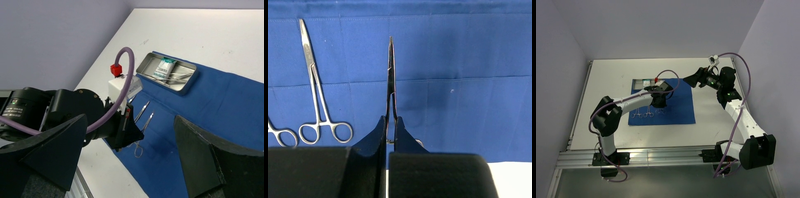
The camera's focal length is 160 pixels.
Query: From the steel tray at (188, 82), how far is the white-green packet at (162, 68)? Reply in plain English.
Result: The segment joining the steel tray at (188, 82) and the white-green packet at (162, 68) has a length of 0.106 meters.
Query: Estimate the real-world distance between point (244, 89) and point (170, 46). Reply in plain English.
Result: Going straight from point (244, 89) to point (170, 46) covers 0.284 meters.
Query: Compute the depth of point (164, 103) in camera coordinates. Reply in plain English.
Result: Point (164, 103) is at a depth of 0.474 meters.
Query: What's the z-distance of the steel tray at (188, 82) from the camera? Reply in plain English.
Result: The distance from the camera to the steel tray at (188, 82) is 0.434 meters.
